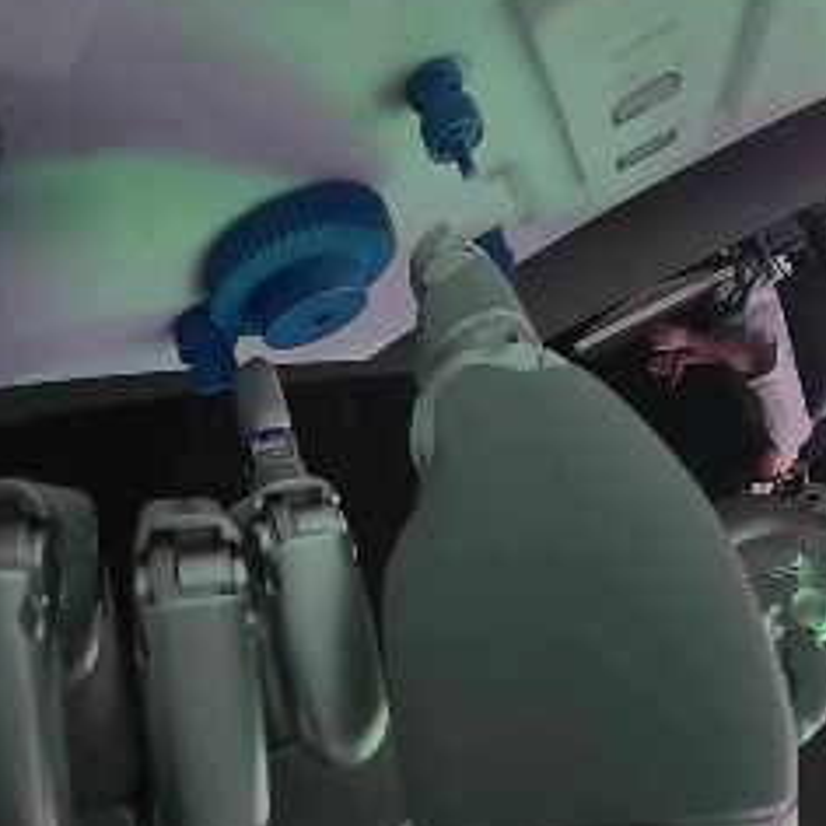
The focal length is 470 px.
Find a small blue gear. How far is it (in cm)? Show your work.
Position in the image: (299, 264)
Endpoints: (209, 297), (395, 235)
Size in pixels = √((395 − 209)² + (297 − 235)²) = 196 px
Real size ≈ 5.5 cm
Distance = focal length × real size / size in pixels = 470 × 5.5 / 196 = 13.2 cm
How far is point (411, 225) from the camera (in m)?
0.160
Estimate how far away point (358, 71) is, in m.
0.084
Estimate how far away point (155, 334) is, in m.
0.149
